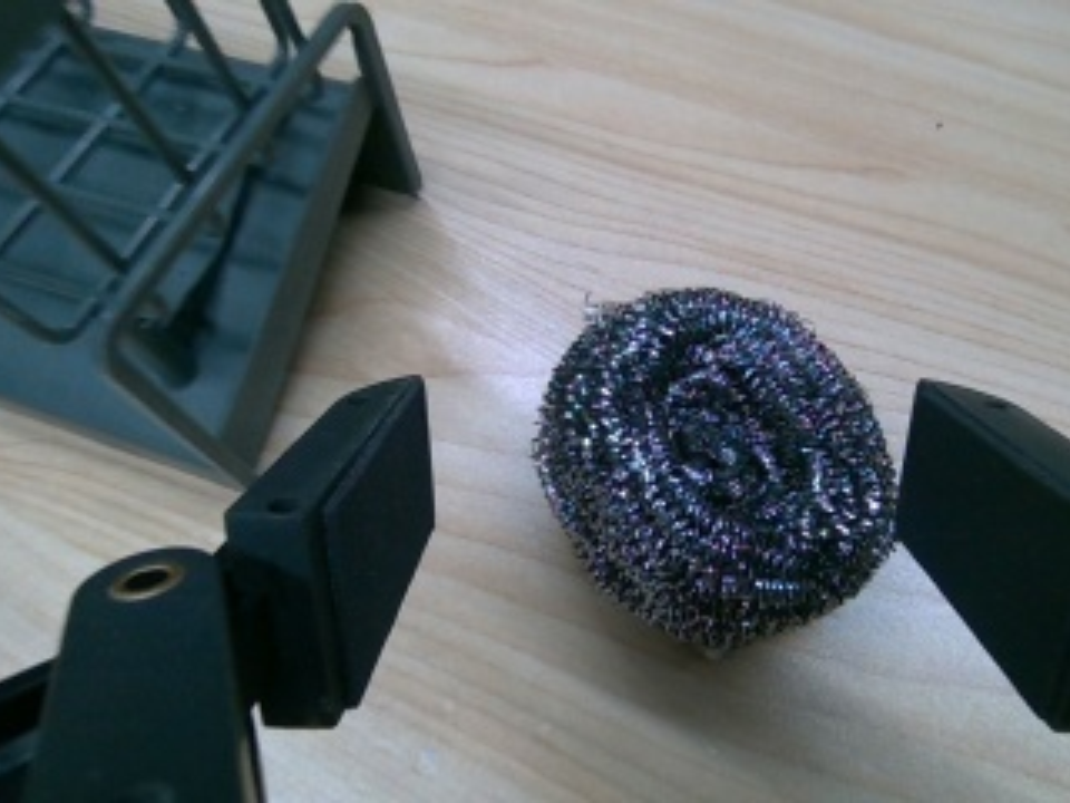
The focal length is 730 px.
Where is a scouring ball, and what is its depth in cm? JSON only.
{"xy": [713, 463], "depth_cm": 12.8}
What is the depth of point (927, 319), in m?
0.182
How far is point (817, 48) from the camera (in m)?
0.226
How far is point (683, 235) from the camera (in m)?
0.195
